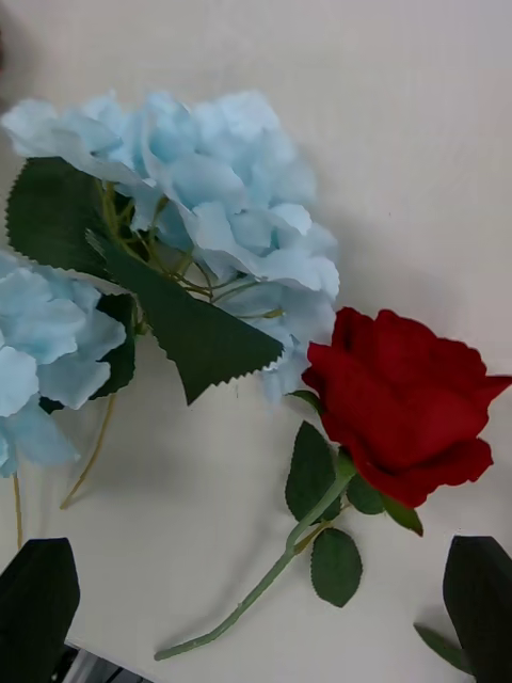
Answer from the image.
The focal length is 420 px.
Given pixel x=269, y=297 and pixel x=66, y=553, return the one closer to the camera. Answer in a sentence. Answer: Pixel x=66, y=553 is closest.
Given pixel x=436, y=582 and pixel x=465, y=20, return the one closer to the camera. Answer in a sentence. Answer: Pixel x=465, y=20 is closest.
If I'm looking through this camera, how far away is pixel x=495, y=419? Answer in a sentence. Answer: That's 206 mm.
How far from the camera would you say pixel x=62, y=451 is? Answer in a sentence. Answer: It's roughly 210 mm from the lens.
